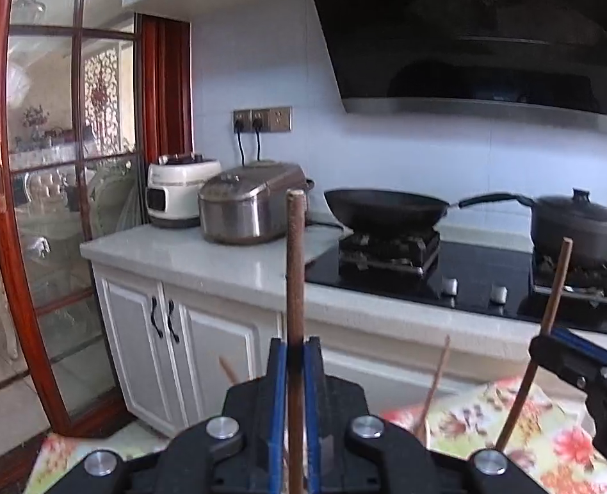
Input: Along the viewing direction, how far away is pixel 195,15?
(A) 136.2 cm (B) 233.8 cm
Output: A
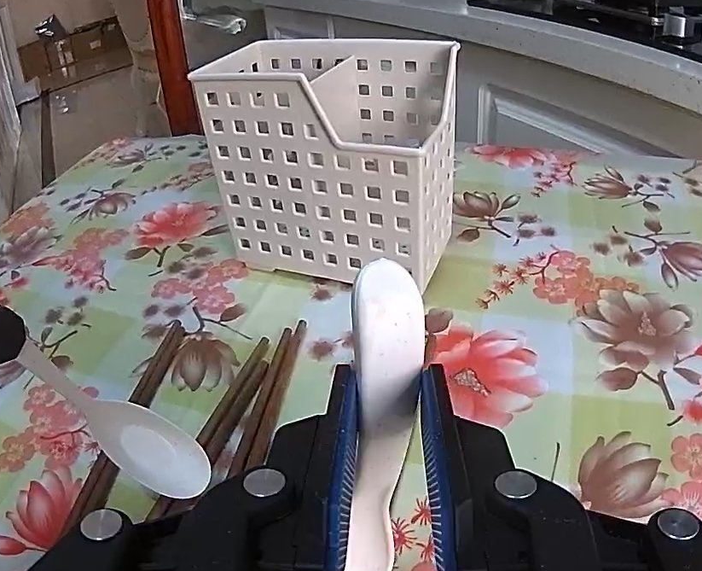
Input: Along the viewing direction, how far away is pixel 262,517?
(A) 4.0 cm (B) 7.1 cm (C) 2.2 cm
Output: B
